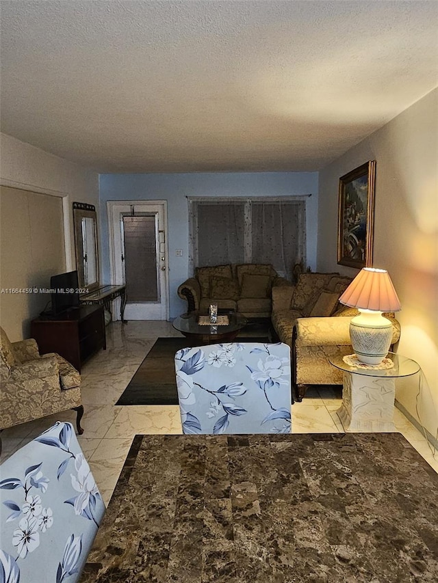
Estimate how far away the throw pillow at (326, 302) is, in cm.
447.3
